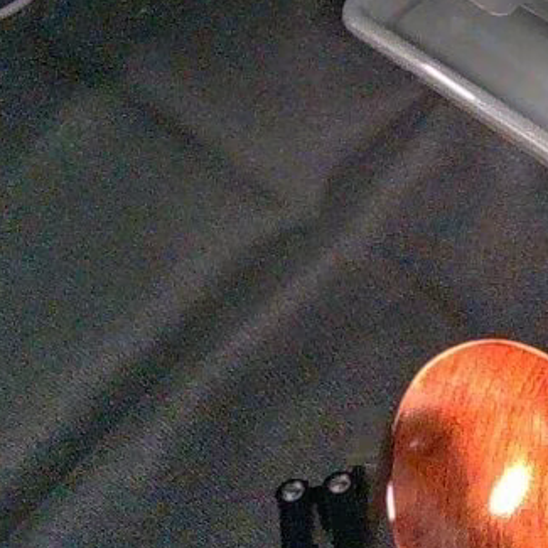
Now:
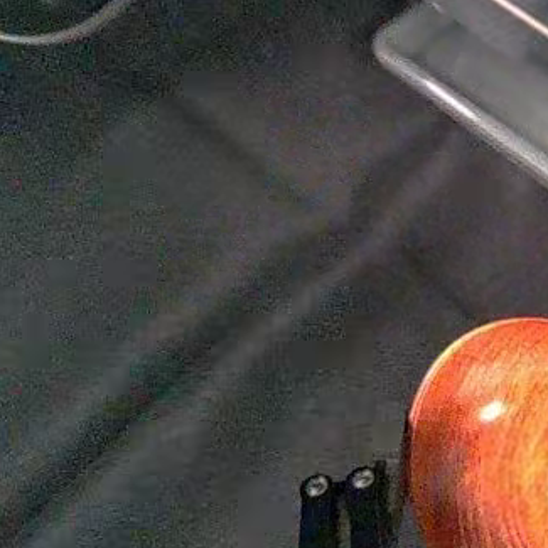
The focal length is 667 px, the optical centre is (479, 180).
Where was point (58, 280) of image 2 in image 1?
out of view
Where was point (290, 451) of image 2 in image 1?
[258, 488]
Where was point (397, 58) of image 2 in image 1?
[370, 26]
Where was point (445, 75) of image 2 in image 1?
[426, 43]
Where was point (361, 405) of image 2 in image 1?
[339, 431]
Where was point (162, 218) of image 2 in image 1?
[109, 222]
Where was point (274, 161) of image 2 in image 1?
[233, 150]
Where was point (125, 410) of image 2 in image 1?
[68, 447]
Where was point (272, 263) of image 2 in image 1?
[233, 269]
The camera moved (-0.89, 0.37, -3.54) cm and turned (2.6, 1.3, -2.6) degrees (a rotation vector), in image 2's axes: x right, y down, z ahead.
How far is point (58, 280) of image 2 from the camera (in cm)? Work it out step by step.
Same point in image 1: out of view, so can't triangulate
Depth by eye ≈ 24.2 cm
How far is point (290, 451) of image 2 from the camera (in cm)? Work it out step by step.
Same point in image 1: (258, 488)
Lens distortion: small
Corrected for the turn = (258, 488) rotated by (-2.6, -1.3, 2.6) degrees = (221, 517)
Disparity in x = 221 - 290 = -69 px
Pixels from centre = 221 - 479 = -258 px
Depth = (focal length * move right - pixels from centre * move ahead) / disparity = (667 * (-0.89) - (-258) * (-3.54)) / (-69) = (-593.63 - 913.32) / (-69) = -1506.95 / (-69) = 21.8 cm
